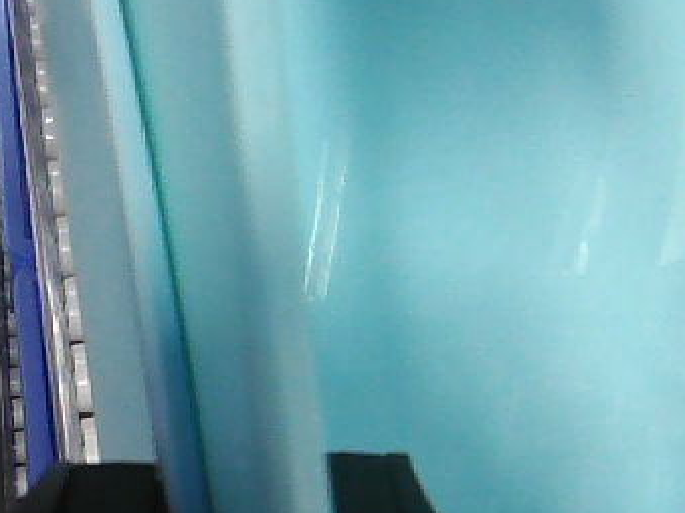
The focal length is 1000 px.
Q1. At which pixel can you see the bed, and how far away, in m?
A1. Not found.

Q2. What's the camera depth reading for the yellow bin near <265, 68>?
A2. Not in the image.

